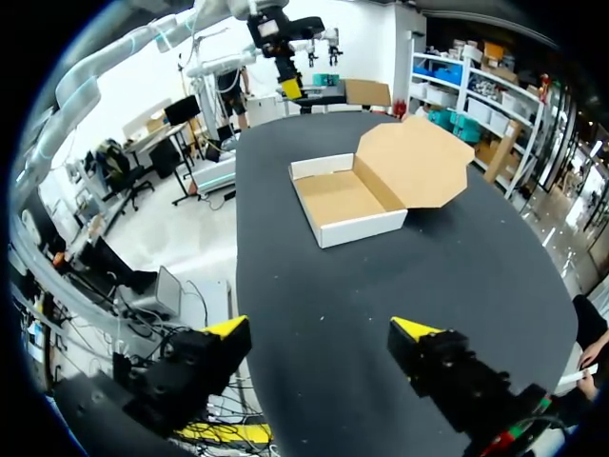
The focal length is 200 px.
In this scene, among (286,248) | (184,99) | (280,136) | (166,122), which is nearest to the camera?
(286,248)

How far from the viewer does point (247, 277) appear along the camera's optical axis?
0.882ft

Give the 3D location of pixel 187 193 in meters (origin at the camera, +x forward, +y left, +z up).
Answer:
(1.693, 1.346, 0.524)

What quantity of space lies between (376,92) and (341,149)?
43.52 inches

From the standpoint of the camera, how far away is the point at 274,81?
2164 millimetres

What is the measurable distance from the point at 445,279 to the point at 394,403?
187 millimetres

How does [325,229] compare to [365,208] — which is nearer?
[325,229]

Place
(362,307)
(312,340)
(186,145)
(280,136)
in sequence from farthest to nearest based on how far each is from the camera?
(186,145)
(280,136)
(362,307)
(312,340)

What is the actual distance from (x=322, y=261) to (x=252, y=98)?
2.98 m

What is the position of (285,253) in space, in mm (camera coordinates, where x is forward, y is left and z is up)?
(292, 48, -14)

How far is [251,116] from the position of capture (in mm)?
2357

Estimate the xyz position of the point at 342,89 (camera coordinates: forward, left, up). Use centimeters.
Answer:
(116.0, -17.8, 116.9)

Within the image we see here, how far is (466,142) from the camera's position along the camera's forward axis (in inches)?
69.88

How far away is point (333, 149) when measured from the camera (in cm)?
51.4

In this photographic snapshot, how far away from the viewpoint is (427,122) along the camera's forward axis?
31.0cm

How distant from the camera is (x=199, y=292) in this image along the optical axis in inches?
37.78

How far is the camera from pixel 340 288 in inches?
9.94

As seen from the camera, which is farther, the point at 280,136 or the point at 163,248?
the point at 163,248

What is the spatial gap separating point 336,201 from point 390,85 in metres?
3.66

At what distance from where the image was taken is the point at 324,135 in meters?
0.59

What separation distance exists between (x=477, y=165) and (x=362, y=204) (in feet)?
9.49

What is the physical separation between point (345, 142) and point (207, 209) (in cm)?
149.0
